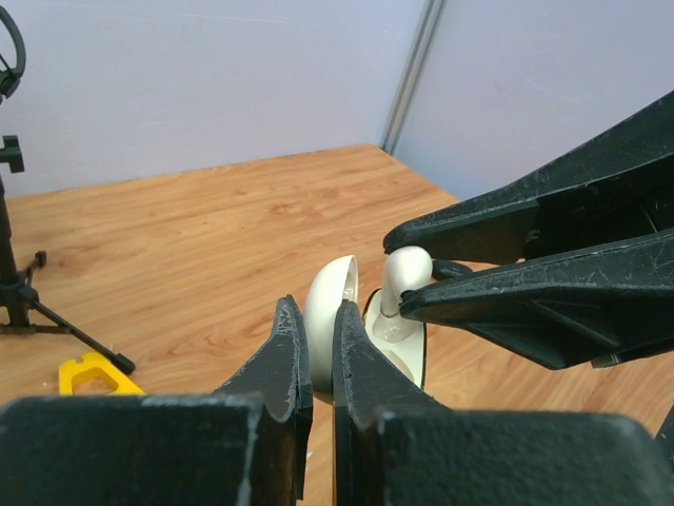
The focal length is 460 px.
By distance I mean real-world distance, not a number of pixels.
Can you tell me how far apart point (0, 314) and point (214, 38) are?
1.469 feet

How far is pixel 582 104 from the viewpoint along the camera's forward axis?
75.6cm

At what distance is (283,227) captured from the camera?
2.225 ft

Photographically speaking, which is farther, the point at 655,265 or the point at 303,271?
the point at 303,271

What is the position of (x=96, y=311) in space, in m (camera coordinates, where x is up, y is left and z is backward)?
(-0.061, 0.253, -0.469)

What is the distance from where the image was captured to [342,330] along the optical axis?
0.11 meters

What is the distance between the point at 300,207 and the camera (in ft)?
2.41

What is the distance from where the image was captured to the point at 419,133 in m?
0.99

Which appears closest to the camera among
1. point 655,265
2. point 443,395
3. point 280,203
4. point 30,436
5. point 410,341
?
point 30,436

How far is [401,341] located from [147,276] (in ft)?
1.47

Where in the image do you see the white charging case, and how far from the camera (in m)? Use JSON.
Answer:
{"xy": [397, 343], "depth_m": 0.151}

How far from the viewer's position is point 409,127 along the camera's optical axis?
1.01 m

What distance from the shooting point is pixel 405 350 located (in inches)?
5.94

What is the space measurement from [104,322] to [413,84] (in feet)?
2.52

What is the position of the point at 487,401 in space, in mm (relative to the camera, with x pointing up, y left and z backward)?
(-165, -167, -507)

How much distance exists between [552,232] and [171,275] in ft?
1.53

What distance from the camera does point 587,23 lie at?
723mm

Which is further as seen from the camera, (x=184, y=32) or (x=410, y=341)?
(x=184, y=32)
